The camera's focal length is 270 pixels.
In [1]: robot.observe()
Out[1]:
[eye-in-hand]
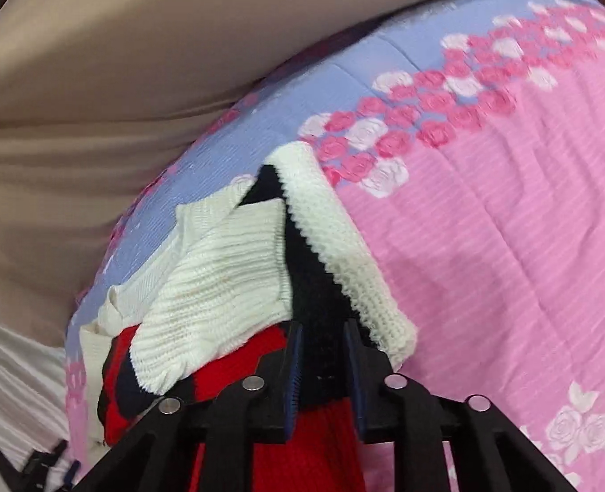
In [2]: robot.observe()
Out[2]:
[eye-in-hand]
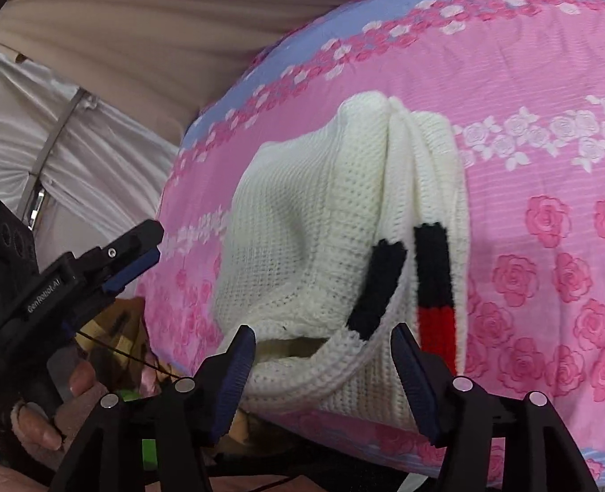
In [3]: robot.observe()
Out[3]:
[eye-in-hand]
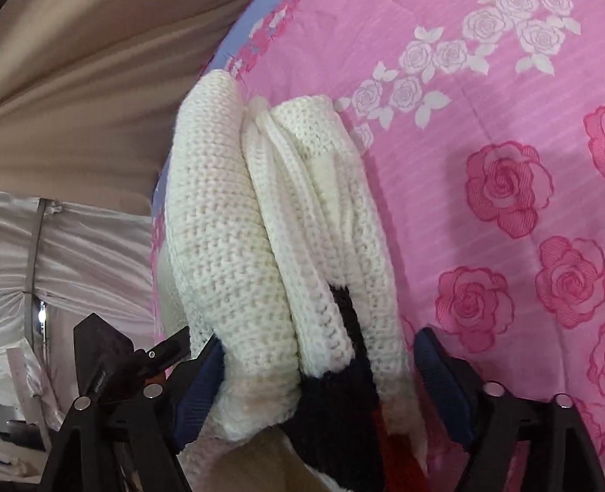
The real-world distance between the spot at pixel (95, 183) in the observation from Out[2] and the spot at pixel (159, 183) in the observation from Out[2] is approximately 0.234 m.
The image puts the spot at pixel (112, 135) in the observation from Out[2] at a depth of 0.707 m.
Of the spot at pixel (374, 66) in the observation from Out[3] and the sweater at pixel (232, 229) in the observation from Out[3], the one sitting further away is the spot at pixel (374, 66) in the observation from Out[3].
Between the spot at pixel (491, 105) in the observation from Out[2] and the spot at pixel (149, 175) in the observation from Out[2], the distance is 0.945 m.
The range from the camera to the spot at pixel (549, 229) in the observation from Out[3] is 0.068 m.
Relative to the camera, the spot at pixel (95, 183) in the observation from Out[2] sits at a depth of 0.678 m.
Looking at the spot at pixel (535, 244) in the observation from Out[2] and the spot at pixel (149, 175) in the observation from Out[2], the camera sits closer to the spot at pixel (535, 244) in the observation from Out[2].
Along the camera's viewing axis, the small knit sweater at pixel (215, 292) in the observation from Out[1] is 0.167 m out.
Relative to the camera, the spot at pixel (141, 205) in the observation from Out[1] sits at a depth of 0.487 m.
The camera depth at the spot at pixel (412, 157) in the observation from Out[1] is 0.169 m.
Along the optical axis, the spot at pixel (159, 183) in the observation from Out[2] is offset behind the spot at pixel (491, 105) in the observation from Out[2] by 0.665 m.
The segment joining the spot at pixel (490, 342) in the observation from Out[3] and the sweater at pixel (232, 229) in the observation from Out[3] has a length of 0.108 m.
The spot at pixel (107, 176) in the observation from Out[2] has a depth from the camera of 0.708 m.
